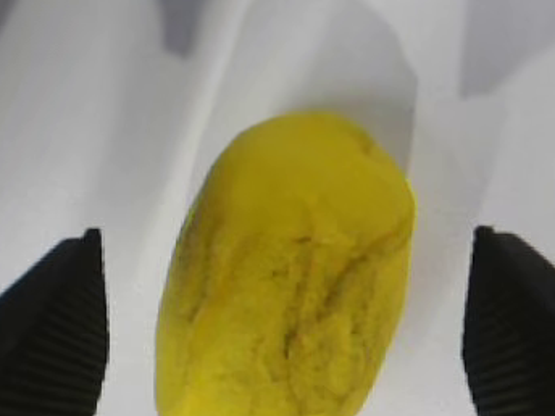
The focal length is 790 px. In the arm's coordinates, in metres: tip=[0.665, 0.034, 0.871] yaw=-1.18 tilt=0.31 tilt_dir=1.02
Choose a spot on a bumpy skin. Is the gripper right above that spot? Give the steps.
Bumpy skin: pixel (287, 281)
Where the gripper would land: (297, 253)
Offset right in the image ≈ -0.001 m
Offset up in the image ≈ -0.006 m
Image right, in the arm's axes = (cos(yaw), sin(yaw)) = (cos(-1.18), sin(-1.18)) = (0.381, -0.925)
Image up, in the arm's axes = (-sin(yaw), cos(yaw)) = (0.925, 0.381)
Move = offset right × image right + offset up × image up = -0.001 × (0.381, -0.925) + (-0.006) × (0.925, 0.381) = (-0.006, -0.001) m
Target = tip + move = (0.665, 0.034) + (-0.006, -0.001) = (0.659, 0.033) m
Length of the move = √((-0.006)² + (-0.001)²) = 0.006 m
Lined up (within 0.02 m)? 0.006 < 0.02, so yes
